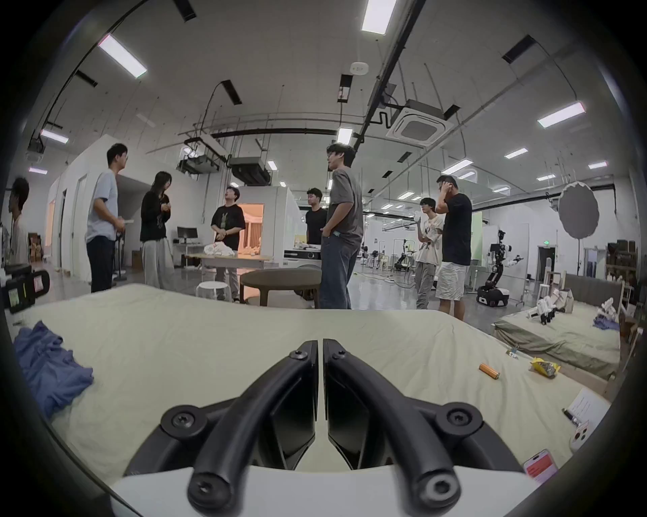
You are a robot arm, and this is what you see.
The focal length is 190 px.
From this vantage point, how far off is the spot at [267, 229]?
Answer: 6.84 meters
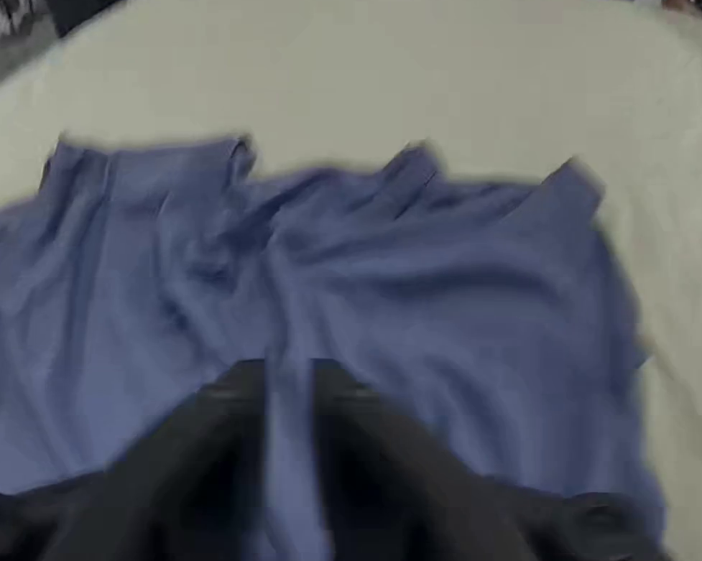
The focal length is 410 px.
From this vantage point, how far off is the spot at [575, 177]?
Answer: 0.27 meters
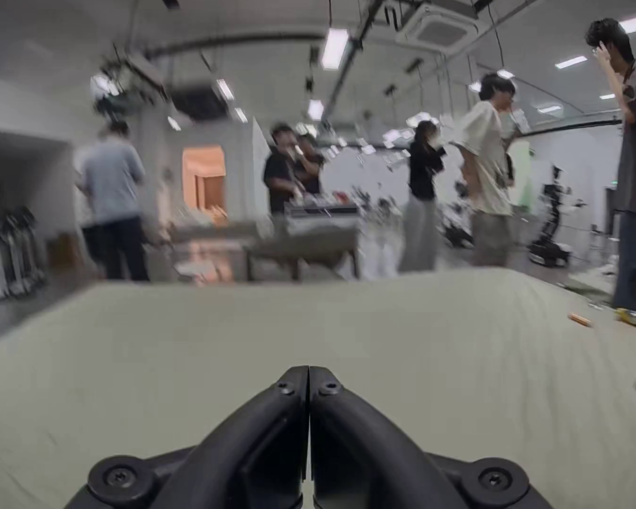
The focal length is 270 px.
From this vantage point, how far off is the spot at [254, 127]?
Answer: 6.47 meters
